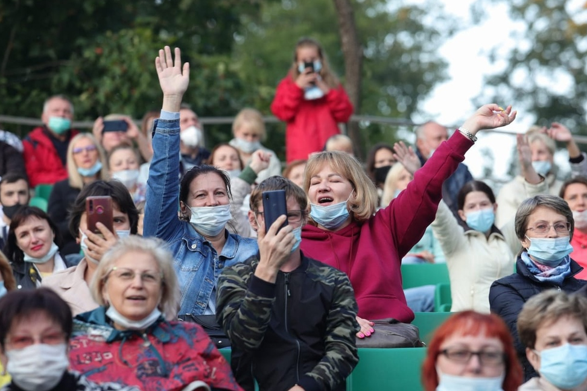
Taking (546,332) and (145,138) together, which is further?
(145,138)

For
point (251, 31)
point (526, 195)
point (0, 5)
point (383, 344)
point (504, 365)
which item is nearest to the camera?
point (504, 365)

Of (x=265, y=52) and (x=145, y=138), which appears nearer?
(x=145, y=138)

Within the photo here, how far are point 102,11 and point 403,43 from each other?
2313cm

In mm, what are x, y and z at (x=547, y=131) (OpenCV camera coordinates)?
(2228, -564, 8876)

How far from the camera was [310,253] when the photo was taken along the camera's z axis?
5.81m

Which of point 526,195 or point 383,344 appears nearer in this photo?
point 383,344

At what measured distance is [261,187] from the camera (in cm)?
534

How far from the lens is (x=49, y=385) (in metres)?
3.87

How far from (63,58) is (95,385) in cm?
985

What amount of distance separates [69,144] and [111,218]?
5.14 metres

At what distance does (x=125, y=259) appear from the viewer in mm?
4500

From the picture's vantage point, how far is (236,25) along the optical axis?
14.4 meters

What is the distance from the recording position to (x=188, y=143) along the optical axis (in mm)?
9129

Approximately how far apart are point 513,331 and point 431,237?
3840mm

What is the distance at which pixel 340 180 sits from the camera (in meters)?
5.83

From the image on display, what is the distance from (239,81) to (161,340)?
29.9 ft

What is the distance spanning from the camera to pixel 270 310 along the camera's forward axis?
4.61m

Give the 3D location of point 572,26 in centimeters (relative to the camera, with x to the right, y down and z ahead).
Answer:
(751, -454, 2721)

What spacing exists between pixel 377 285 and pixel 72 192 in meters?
3.84

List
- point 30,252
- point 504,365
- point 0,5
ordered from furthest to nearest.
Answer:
1. point 0,5
2. point 30,252
3. point 504,365

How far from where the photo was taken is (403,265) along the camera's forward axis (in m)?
8.00

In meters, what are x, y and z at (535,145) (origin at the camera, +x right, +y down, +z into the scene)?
(2.13, -0.44, 8.91)
